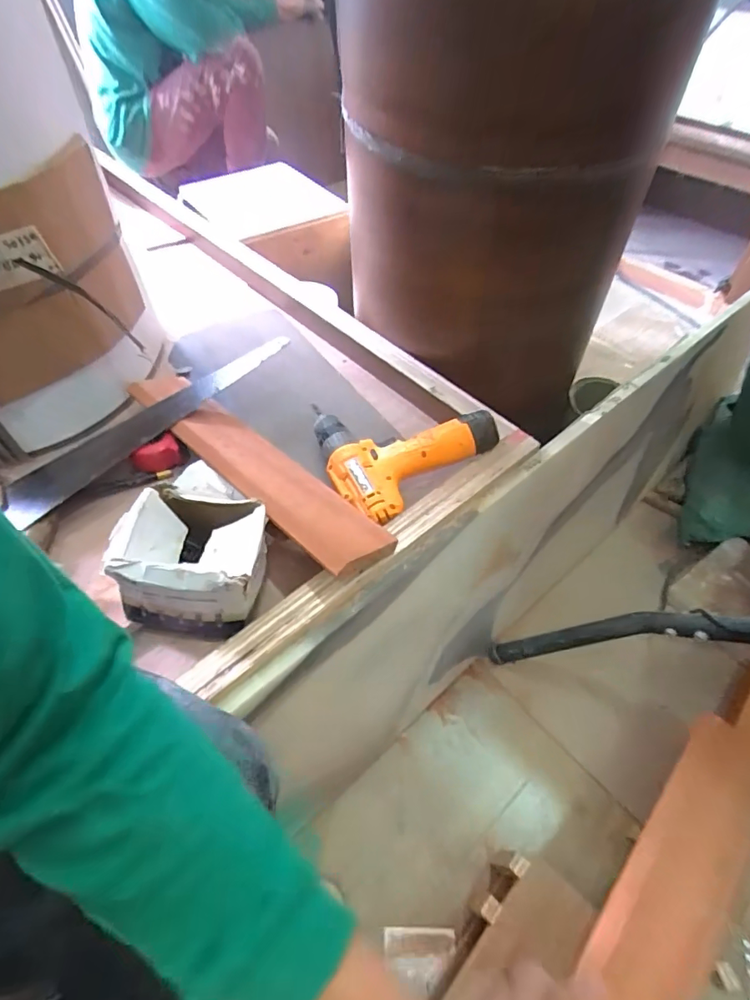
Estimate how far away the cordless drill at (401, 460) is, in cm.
62.0
